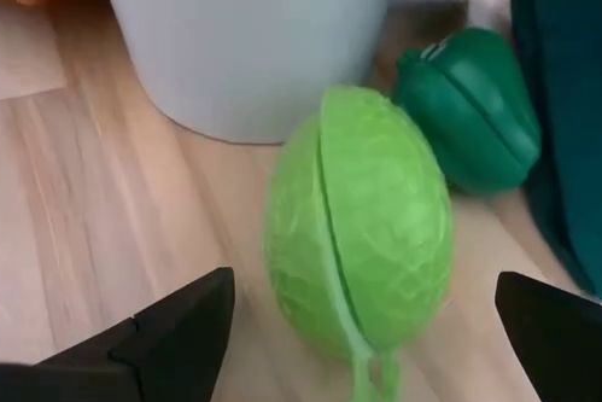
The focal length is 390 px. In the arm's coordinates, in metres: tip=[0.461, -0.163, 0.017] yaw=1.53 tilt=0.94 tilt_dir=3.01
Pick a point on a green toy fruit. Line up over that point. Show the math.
Green toy fruit: at (360, 221)
Going straight down, the gripper lands at: (363, 287)
Offset right in the picture ≈ -0.006 m
Offset up in the picture ≈ 0.005 m
Picture right, in the arm's axes = (cos(yaw), sin(yaw)) = (cos(1.53), sin(1.53)) = (0.041, 0.999)
Picture up, in the arm's axes = (-sin(yaw), cos(yaw)) = (-0.999, 0.041)
Move = offset right · picture right + offset up · picture up = -0.006 · (0.041, 0.999) + 0.005 · (-0.999, 0.041) = (-0.005, -0.006) m
Goal = tip + move = (0.461, -0.163) + (-0.005, -0.006) = (0.456, -0.169) m
Length of the move = √((-0.005)² + (-0.006)²) = 0.008 m
Lined up before the move (within 0.02 m)? 0.008 < 0.02, so yes
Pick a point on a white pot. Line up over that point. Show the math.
White pot: at (239, 59)
Going straight down, the gripper lands at: (363, 287)
Offset right in the picture ≈ -0.039 m
Offset up in the picture ≈ 0.057 m
Picture right, in the arm's axes = (cos(yaw), sin(yaw)) = (cos(1.53), sin(1.53)) = (0.041, 0.999)
Picture up, in the arm's axes = (-sin(yaw), cos(yaw)) = (-0.999, 0.041)
Move = offset right · picture right + offset up · picture up = -0.039 · (0.041, 0.999) + 0.057 · (-0.999, 0.041) = (-0.059, -0.037) m
Goal = tip + move = (0.461, -0.163) + (-0.059, -0.037) = (0.402, -0.200) m
Length of the move = √((-0.059)² + (-0.037)²) = 0.070 m
Lined up before the move (within 0.02 m)? 0.070 ≥ 0.02, so no
